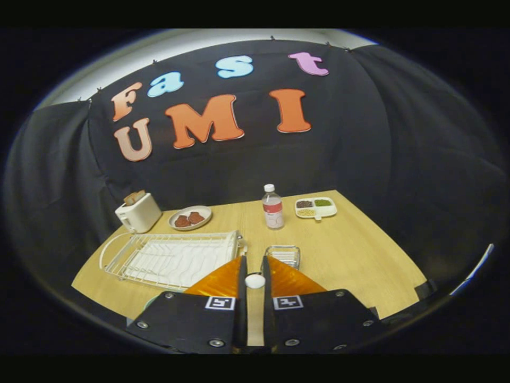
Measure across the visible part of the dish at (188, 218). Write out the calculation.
Real size ≈ 19.2 cm
Edges: (169, 225), (211, 211)
Apparent size = √((211 - 169)² + (225 - 211)²) = 44 px
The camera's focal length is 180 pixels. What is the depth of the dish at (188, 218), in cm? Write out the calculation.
Depth = focal length × real size / apparent size = 180 × 19.2 / 44 = 78.5 cm
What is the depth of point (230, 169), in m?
0.797
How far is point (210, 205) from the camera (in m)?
0.884
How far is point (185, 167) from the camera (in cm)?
82.1
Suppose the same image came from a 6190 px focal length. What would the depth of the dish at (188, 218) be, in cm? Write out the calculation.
Depth = focal length × real size / apparent size = 6190 × 19.2 / 44 = 2701.1 cm
